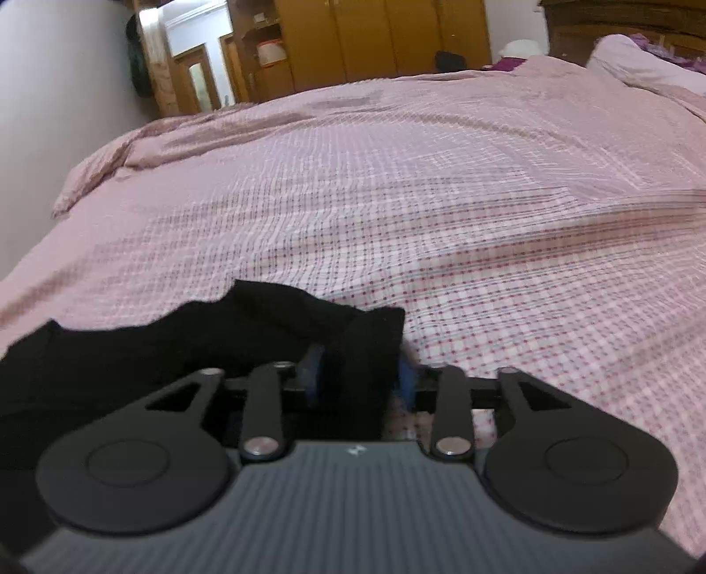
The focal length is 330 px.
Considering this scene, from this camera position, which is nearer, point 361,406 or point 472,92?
point 361,406

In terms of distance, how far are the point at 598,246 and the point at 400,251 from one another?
0.154 m

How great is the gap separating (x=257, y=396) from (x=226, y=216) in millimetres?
325

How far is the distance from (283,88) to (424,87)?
7.293 ft

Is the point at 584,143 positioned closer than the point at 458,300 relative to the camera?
No

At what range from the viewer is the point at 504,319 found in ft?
0.562

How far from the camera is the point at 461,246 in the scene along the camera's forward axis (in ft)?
0.724

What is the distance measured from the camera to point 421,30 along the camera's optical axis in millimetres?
2176

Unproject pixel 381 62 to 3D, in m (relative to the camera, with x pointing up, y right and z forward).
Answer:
(1.875, 0.198, 2.373)

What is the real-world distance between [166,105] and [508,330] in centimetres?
326.7

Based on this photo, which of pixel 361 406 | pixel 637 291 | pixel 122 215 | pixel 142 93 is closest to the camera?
pixel 361 406

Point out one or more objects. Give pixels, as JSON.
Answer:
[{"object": "headboard", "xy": [617, 26]}]

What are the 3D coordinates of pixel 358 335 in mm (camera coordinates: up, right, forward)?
(-25, 0, 151)

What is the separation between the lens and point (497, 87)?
0.793 meters

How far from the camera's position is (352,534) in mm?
38

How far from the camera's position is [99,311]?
0.263m

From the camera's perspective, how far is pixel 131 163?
0.859 meters

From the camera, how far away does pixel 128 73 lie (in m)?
2.086
